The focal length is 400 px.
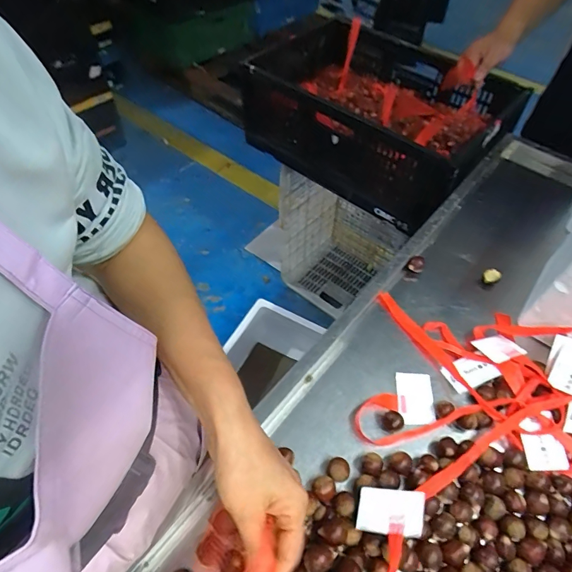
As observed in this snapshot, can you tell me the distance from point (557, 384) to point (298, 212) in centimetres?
98.6

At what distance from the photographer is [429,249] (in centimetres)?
59.6

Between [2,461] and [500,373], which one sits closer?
[2,461]

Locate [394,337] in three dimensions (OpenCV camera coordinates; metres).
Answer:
(0.143, 0.068, 0.511)

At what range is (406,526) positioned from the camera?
1.124 ft

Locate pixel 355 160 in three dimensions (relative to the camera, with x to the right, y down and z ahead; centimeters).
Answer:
(16.0, -28.5, 90.9)

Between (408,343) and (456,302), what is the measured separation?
100 mm

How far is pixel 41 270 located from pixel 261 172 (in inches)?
68.93

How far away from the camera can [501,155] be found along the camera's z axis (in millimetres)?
741

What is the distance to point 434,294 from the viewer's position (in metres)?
0.558

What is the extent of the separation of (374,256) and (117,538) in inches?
53.62

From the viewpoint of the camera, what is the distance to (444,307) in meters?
0.534

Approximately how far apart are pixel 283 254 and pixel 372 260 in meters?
0.375

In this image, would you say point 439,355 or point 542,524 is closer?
point 542,524

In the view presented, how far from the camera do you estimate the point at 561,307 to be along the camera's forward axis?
452mm

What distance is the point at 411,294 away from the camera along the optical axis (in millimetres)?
561

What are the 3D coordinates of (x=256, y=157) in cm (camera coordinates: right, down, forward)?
(-13.5, -60.0, 188.7)

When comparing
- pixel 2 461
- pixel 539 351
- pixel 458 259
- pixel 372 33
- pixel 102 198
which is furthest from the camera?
pixel 372 33

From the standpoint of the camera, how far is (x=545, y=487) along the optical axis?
0.395 metres

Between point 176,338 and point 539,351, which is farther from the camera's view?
point 539,351

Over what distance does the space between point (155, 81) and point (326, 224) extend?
1269 millimetres

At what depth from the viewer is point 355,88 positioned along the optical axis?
103.1cm

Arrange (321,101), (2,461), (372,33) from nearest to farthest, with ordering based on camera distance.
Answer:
(2,461) → (321,101) → (372,33)
